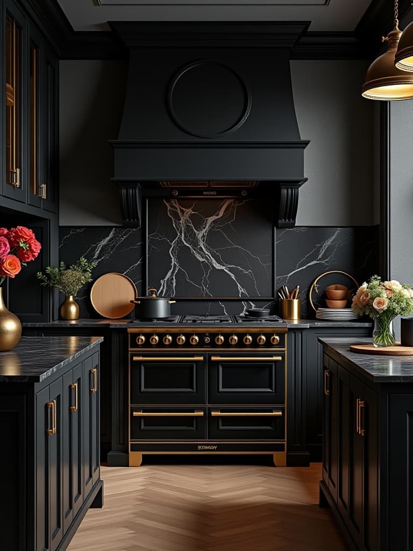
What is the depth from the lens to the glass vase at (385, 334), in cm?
264.6
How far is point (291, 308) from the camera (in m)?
4.35
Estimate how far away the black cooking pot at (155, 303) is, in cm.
411.3
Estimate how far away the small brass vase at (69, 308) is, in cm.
430.9
